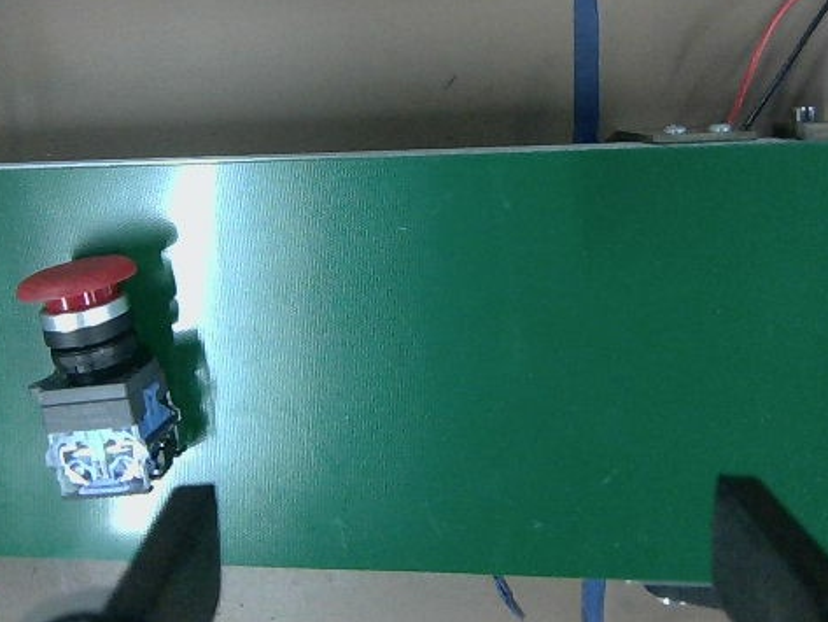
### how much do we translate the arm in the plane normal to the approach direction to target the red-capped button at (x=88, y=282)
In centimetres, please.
11.8 cm to the left, then 1.9 cm up

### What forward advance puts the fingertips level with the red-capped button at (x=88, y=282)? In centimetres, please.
11.7 cm

